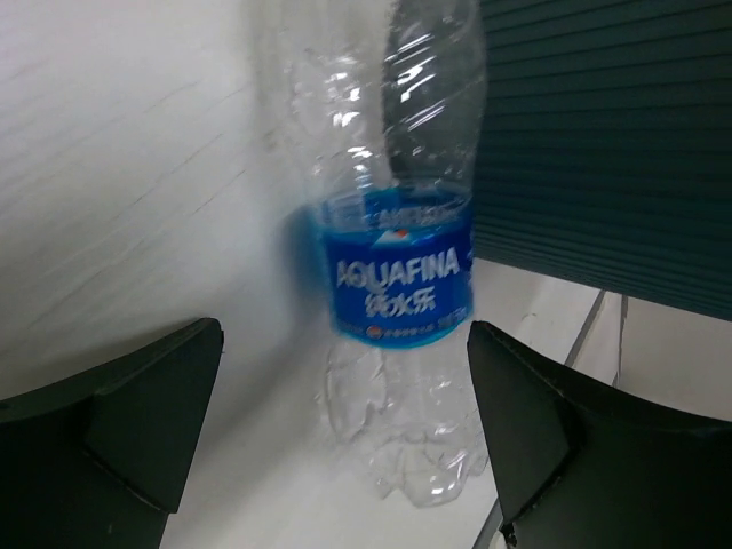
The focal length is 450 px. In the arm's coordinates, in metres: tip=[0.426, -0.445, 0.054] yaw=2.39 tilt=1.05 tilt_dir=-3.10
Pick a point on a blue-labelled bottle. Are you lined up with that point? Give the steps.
Blue-labelled bottle: pixel (400, 280)
Going straight down, the gripper lands at: (341, 329)
Error right in the image ≈ 0.006 m
Error up in the image ≈ 0.018 m
Image right, in the arm's axes = (cos(yaw), sin(yaw)) = (cos(2.39), sin(2.39)) = (-0.731, 0.683)
Image up, in the arm's axes = (-sin(yaw), cos(yaw)) = (-0.683, -0.731)
Move = error right · image right + error up · image up = 0.006 · (-0.731, 0.683) + 0.018 · (-0.683, -0.731) = (-0.017, -0.009) m
Goal = tip + move = (0.426, -0.445) + (-0.017, -0.009) = (0.409, -0.454) m
Length of the move = √((-0.017)² + (-0.009)²) = 0.019 m
Lined up (within 0.02 m)? 0.019 < 0.02, so yes
